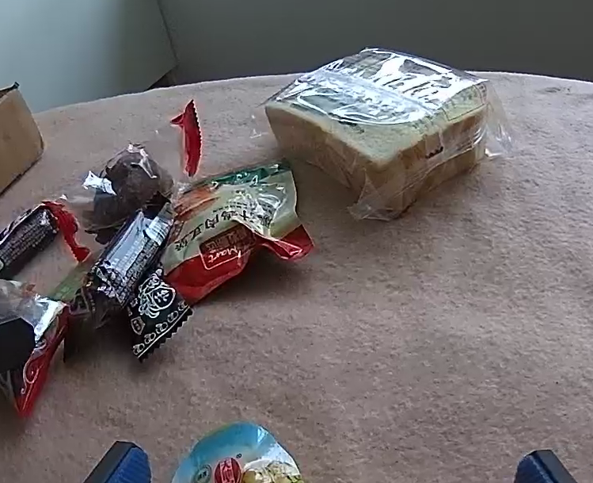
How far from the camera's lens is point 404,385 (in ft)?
0.49

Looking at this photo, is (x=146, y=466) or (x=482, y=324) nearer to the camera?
(x=146, y=466)

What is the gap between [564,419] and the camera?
0.12 metres

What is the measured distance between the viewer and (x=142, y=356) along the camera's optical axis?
6.82 inches

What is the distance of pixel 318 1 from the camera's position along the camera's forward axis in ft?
2.42

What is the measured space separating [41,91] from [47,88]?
12 mm

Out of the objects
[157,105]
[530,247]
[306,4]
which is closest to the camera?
[530,247]

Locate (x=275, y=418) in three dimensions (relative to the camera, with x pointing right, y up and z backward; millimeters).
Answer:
(-7, -56, -149)

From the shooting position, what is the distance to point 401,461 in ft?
0.42

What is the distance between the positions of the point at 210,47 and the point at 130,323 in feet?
2.57

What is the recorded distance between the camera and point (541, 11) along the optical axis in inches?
24.56

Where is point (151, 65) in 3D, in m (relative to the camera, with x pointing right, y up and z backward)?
(-0.265, 0.328, -0.831)

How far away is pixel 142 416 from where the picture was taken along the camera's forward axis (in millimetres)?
160

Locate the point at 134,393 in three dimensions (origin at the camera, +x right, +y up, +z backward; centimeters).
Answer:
(-6.1, -5.4, -16.8)

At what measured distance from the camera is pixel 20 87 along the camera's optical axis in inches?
22.47

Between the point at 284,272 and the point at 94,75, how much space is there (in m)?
0.66

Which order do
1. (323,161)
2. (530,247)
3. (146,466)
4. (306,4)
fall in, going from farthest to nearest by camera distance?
(306,4) > (323,161) > (530,247) > (146,466)

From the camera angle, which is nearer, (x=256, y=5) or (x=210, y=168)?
(x=210, y=168)

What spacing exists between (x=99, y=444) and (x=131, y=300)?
2.40 inches

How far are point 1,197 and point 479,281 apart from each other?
13.70 inches

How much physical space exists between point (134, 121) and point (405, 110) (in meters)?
0.24

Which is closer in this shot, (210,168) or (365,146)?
(365,146)

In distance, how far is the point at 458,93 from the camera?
0.21 metres
